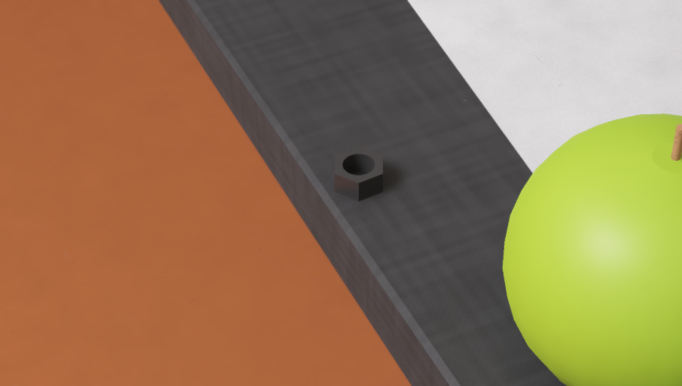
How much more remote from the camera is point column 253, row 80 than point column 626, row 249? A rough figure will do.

17 cm

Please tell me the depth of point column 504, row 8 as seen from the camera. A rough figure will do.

55 cm

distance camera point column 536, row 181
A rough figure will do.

38 cm

